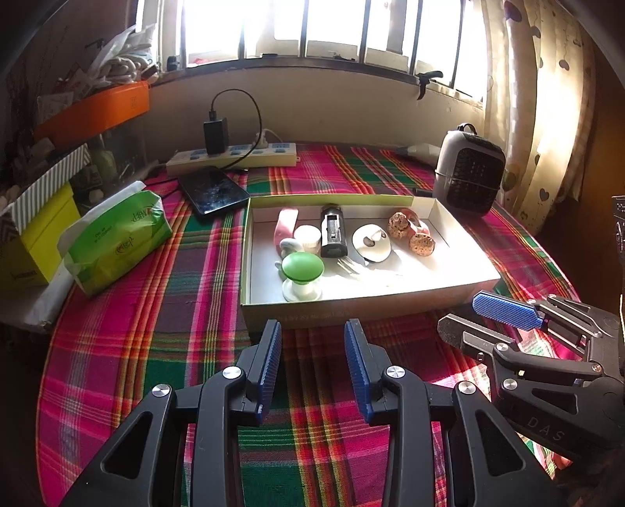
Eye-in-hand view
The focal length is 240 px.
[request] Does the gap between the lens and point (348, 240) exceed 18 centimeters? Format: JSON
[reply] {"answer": true}
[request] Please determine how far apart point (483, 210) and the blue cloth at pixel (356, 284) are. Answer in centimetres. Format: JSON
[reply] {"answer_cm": null}
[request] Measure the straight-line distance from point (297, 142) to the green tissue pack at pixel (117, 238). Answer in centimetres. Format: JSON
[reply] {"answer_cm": 45}
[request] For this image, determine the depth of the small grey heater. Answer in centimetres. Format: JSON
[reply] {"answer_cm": 28}
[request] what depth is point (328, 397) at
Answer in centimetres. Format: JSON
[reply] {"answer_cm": 15}
